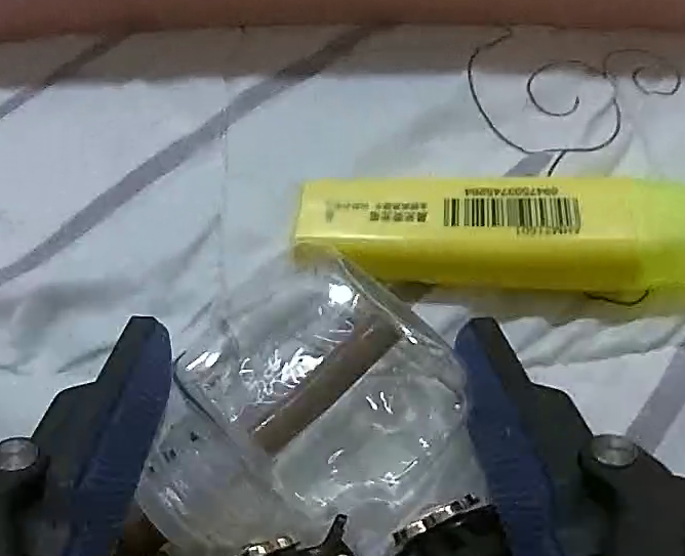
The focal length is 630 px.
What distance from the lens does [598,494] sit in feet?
0.247

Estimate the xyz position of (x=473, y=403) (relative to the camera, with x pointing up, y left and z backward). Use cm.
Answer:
(-2.2, -2.3, -10.8)

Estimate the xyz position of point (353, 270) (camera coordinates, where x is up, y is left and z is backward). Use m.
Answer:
(0.001, -0.002, -0.126)

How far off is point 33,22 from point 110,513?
17.3 centimetres

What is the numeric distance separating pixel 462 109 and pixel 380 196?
43mm

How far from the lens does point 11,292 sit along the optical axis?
0.135 meters

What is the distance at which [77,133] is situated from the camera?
161mm

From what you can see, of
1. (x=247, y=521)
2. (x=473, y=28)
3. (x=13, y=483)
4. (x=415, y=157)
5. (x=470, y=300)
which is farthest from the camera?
(x=473, y=28)

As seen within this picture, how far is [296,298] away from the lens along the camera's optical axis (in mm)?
122

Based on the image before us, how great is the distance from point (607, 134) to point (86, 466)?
0.456 feet

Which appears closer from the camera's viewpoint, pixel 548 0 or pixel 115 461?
pixel 115 461

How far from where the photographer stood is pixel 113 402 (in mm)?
89

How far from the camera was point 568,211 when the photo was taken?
12.4cm

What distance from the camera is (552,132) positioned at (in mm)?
151

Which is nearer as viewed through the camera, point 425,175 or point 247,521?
point 247,521

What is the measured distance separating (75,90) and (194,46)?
0.039 meters

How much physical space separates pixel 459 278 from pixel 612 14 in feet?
0.345

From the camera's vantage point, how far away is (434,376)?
0.374 ft

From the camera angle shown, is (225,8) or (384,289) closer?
(384,289)

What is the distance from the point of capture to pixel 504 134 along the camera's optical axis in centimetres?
15.2

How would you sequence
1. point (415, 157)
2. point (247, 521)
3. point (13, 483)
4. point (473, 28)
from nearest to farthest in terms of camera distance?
point (13, 483), point (247, 521), point (415, 157), point (473, 28)

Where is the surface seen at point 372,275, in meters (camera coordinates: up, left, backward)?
(0.000, -0.006, -0.131)

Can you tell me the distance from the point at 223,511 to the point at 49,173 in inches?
4.00
